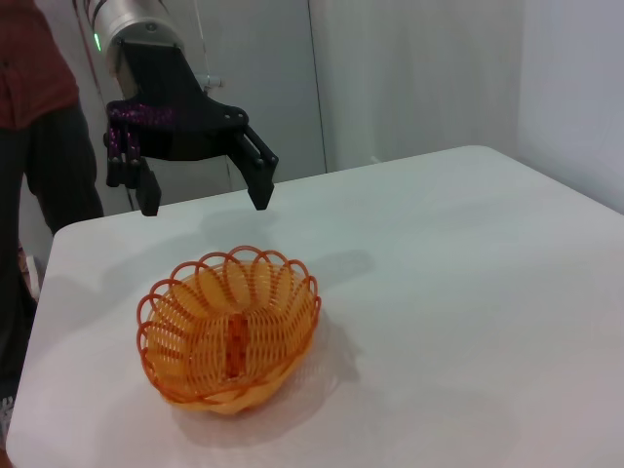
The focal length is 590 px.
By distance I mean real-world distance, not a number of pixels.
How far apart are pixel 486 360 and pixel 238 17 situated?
5.182 ft

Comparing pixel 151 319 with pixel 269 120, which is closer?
pixel 151 319

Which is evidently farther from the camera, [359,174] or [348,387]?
[359,174]

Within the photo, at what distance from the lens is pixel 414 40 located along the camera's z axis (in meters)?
1.120

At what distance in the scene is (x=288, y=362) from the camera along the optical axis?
0.415 metres

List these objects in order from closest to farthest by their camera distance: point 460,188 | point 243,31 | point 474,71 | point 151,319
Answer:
1. point 151,319
2. point 460,188
3. point 474,71
4. point 243,31

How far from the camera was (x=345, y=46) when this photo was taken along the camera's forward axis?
60.30 inches

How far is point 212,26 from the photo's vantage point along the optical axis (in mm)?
1799

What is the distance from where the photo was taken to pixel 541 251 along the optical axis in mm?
601

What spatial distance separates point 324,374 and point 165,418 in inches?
4.76

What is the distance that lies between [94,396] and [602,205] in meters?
0.569

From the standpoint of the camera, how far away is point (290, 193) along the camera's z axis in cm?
78.0

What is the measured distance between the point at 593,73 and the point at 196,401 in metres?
0.577

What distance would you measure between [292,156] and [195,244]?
141.2 centimetres

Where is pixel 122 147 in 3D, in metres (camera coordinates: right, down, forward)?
(-0.130, -0.058, 0.392)

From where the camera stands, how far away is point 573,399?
41.8 cm

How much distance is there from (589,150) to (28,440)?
657 millimetres

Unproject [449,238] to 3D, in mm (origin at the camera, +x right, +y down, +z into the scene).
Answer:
(142, 3, 638)

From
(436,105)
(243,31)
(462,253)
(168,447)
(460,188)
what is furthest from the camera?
(243,31)

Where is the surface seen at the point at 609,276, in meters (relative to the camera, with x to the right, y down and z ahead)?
(0.269, 0.037, 0.552)

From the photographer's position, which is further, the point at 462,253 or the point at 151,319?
the point at 462,253

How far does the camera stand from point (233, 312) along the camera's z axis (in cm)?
53.0

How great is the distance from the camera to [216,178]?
2.021 m
